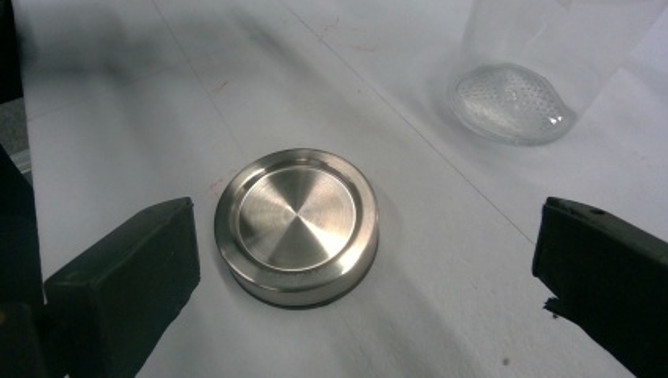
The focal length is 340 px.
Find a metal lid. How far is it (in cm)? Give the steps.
Pixel: (295, 226)
Edge pixels: (215, 227), (377, 227)
Size in pixels = 377 - 215 = 162 px
True size ~ 6.9 cm
Distance = focal length * true size / size in pixels = 340 * 6.9 / 162 = 14.5 cm
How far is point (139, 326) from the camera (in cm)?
6.3
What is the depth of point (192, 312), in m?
0.145
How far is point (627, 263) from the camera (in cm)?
6.5
